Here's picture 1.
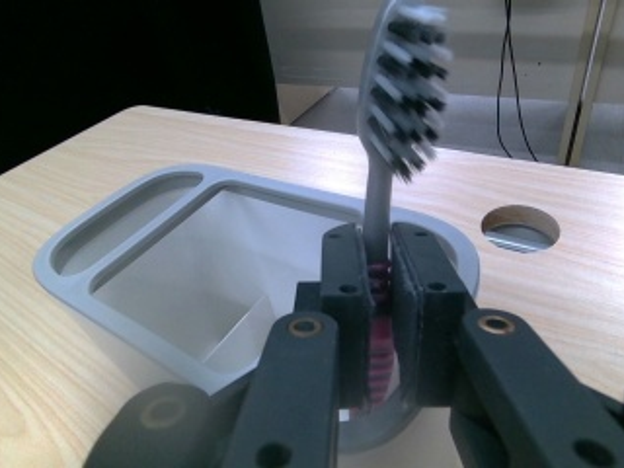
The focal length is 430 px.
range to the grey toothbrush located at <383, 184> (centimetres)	9.8
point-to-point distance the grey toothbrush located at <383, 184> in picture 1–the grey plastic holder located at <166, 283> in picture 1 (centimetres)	12.9
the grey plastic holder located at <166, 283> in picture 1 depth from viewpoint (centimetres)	19.2
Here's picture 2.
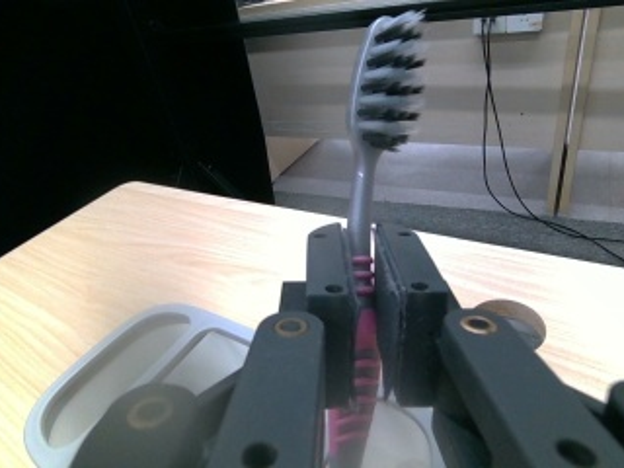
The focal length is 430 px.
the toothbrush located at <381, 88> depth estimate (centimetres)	9.9
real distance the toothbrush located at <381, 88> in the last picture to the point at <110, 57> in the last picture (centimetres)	147.8
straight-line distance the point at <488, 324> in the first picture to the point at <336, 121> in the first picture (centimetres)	195.7
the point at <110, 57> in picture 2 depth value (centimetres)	132.5
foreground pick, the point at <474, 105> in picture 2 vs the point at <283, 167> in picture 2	point at <474, 105> in picture 2
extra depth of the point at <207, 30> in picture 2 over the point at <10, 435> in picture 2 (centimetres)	88.5
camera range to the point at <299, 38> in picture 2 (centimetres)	147.6
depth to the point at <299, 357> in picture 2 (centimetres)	6.3
